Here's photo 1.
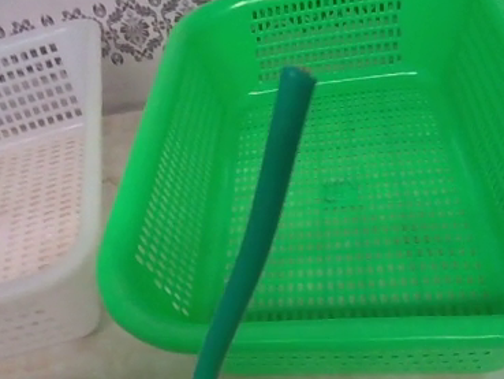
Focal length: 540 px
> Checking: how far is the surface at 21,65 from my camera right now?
Around 529 mm.
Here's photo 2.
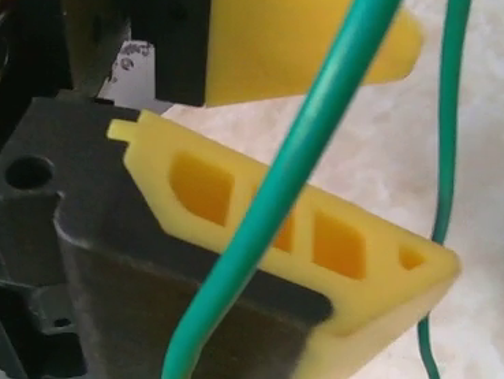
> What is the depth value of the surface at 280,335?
Around 71 mm.
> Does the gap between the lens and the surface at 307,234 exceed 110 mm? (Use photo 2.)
Nope.
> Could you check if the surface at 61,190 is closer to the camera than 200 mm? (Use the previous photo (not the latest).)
Nope.
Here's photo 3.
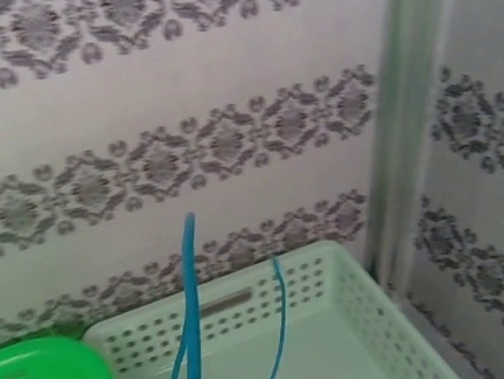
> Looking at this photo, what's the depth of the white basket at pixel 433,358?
Around 416 mm.
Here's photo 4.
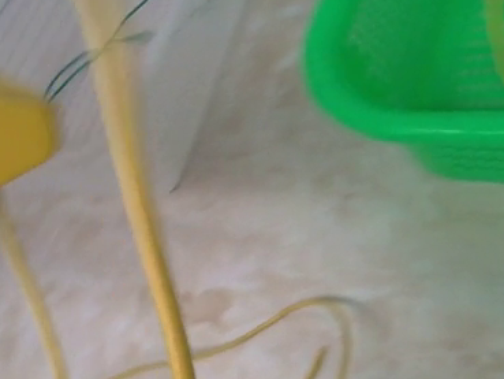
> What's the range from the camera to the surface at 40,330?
Around 387 mm.
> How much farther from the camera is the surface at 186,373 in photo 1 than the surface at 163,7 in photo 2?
185 mm.
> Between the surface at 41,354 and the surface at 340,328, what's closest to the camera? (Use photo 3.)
The surface at 41,354.
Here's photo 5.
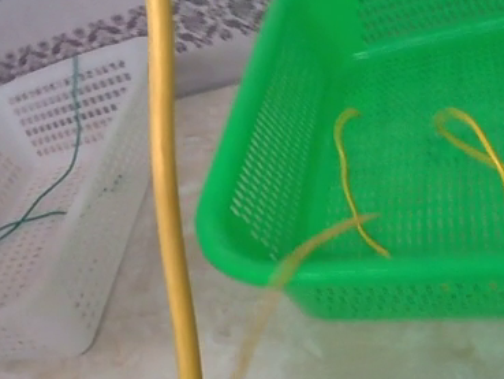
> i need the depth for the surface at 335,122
Around 493 mm.
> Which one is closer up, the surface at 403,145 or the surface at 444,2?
The surface at 403,145.
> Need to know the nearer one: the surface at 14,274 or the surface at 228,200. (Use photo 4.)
The surface at 228,200.
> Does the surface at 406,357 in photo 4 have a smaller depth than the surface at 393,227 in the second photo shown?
Nope.
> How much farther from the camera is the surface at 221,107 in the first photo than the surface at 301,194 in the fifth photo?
83 mm.
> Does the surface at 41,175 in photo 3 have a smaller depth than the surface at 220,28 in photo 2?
Nope.
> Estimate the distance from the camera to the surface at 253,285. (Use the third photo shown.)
Around 505 mm.
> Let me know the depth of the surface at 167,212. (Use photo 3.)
Around 466 mm.
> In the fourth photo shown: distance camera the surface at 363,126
Around 240 mm.
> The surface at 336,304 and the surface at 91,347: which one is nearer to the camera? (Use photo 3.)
The surface at 91,347.
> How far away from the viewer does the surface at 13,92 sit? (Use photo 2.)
Around 106 mm.
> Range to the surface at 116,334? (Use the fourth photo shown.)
Around 355 mm.
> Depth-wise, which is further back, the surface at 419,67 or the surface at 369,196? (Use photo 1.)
The surface at 419,67.
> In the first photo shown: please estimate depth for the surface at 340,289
Around 362 mm.
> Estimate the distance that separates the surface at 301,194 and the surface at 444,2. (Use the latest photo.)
Around 237 mm.
